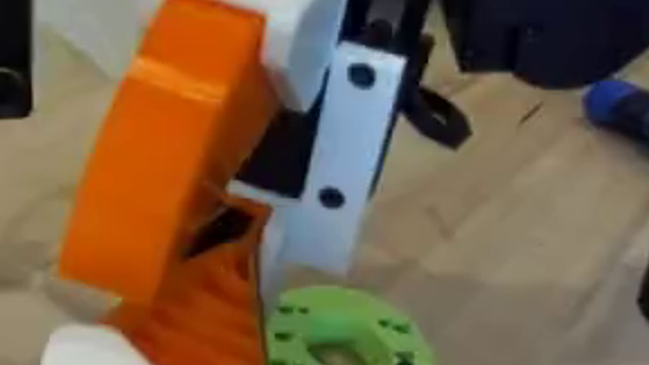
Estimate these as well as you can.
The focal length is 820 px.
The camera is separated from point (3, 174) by 0.470 m.
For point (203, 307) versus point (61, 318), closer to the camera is point (203, 307).
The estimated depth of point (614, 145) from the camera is 0.645 m.
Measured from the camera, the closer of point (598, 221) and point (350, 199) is point (350, 199).
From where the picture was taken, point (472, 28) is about 0.276 m away.
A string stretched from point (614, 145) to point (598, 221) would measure 0.117 m.
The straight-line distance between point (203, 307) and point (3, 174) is 0.394 m.
